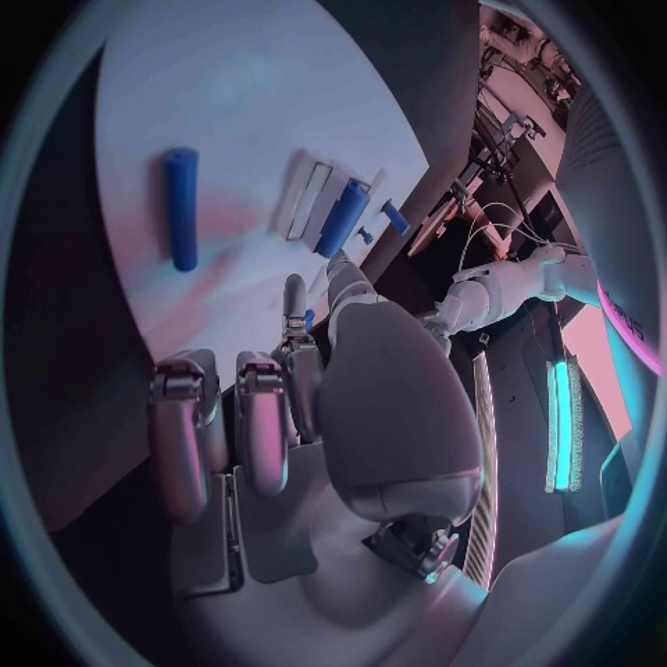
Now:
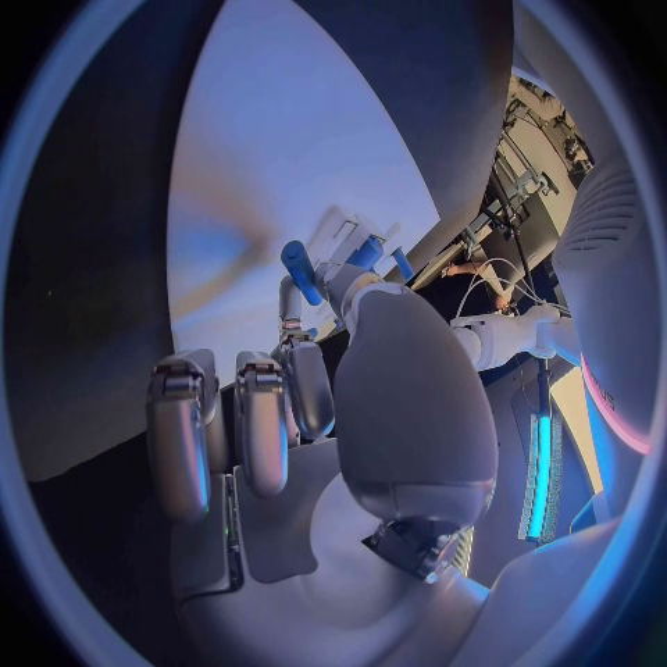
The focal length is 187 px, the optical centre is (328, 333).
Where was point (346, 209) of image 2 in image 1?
[318, 153]
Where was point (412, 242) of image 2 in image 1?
[403, 194]
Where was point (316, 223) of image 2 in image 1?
[282, 175]
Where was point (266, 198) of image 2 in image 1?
[211, 151]
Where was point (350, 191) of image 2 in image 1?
[318, 129]
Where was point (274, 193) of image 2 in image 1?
[220, 144]
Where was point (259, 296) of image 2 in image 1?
[233, 279]
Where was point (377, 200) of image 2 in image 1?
[354, 141]
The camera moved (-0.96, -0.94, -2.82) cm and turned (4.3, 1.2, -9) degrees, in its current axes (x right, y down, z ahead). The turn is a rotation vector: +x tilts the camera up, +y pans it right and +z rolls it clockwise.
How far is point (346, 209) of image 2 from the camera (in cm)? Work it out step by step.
Same point in image 1: (318, 153)
Lens distortion: too large to triangulate
Depth ≈ 14.2 cm
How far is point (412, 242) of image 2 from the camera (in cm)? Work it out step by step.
Same point in image 1: (403, 194)
Lens distortion: too large to triangulate
Depth ≈ 30.9 cm
